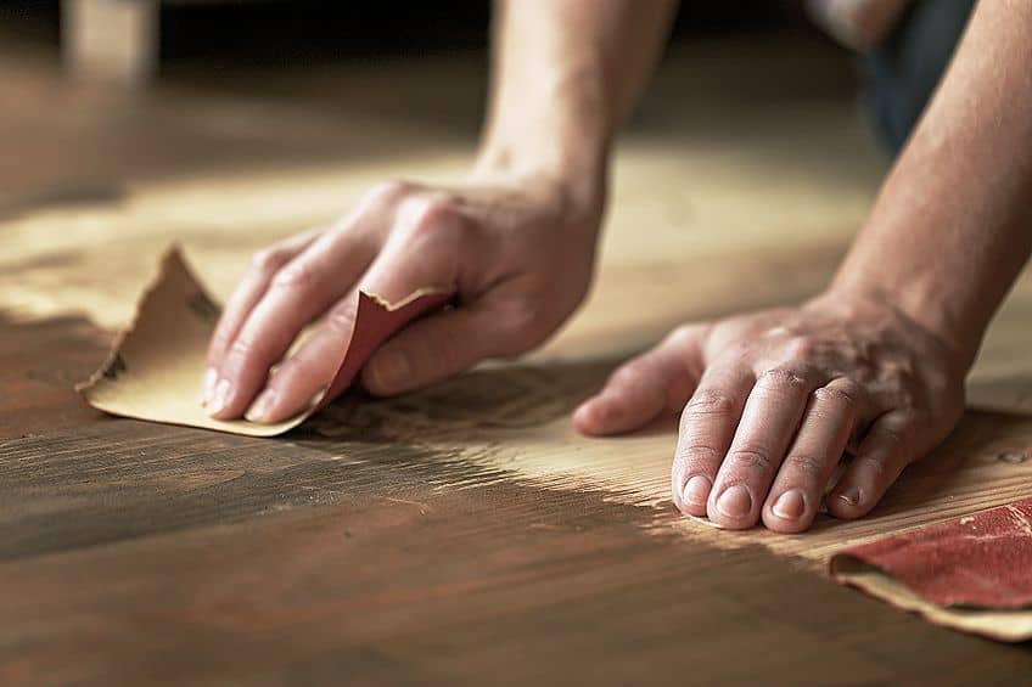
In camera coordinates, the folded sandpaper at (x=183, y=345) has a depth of 0.777 m.
